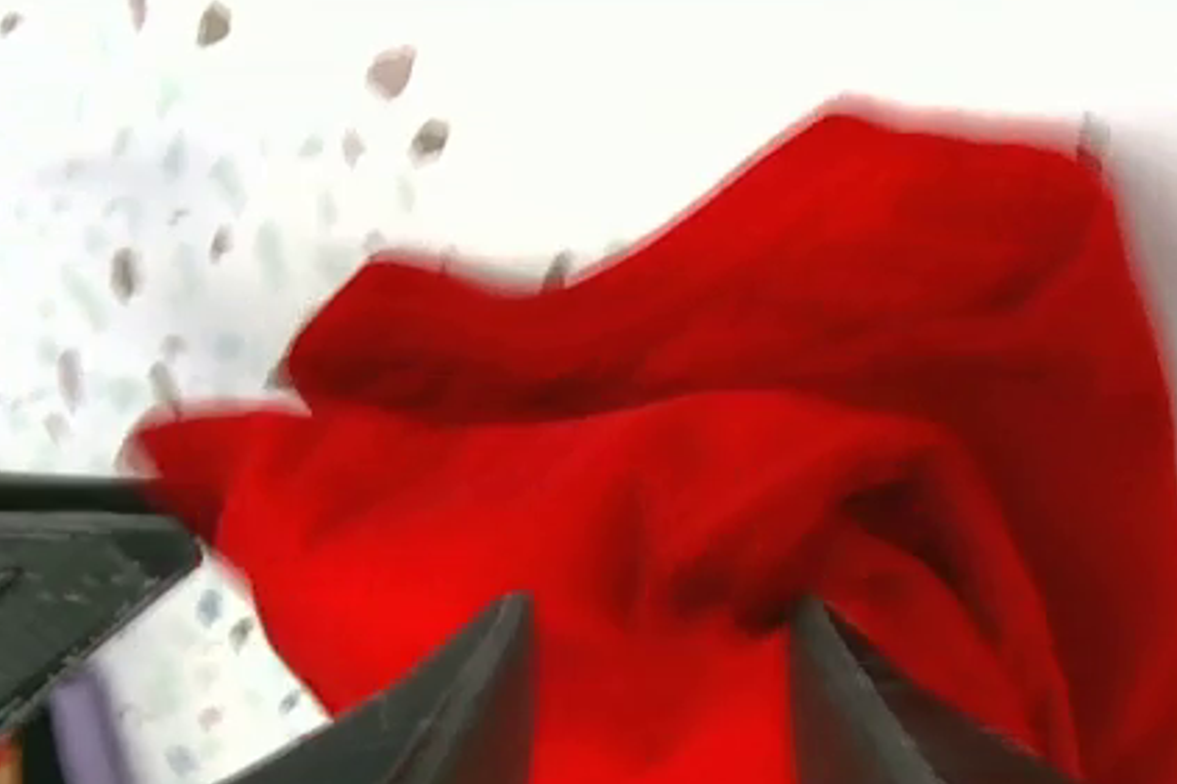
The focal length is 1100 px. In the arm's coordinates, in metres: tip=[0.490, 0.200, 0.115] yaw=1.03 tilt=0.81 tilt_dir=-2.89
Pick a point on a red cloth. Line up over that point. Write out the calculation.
Red cloth: at (872, 385)
Spot straight below the gripper: (785, 540)
Error right in the picture ≈ -0.010 m (measured parallel to the ground, though from here the point appears right of the landing spot)
Error up in the picture ≈ 0.014 m
Picture right, in the arm's axes = (cos(yaw), sin(yaw)) = (cos(1.03), sin(1.03)) = (0.515, 0.857)
Picture up, in the arm's axes = (-sin(yaw), cos(yaw)) = (-0.857, 0.515)
Move = error right × picture right + error up × picture up = -0.010 × (0.515, 0.857) + 0.014 × (-0.857, 0.515) = (-0.017, -0.001) m
New position = tip + move = (0.490, 0.200) + (-0.017, -0.001) = (0.473, 0.199) m
Length of the move = √((-0.017)² + (-0.001)²) = 0.017 m
Lined up already (within 0.02 m)? 0.017 < 0.02, so yes
